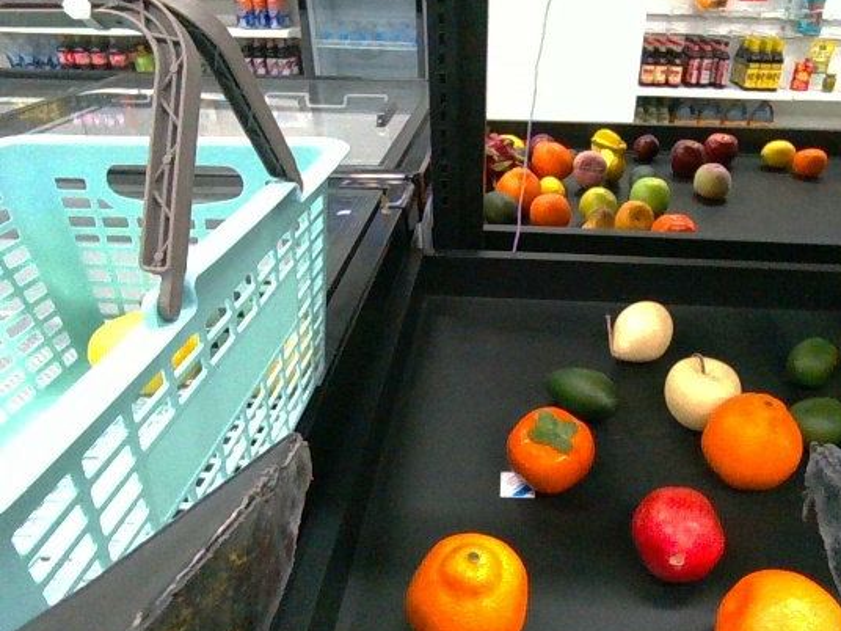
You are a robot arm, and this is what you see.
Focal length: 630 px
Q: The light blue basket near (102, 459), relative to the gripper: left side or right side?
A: Left
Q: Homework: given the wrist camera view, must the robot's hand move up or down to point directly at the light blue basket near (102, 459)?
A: Down
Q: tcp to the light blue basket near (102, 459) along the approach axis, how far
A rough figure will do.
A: 0.10 meters
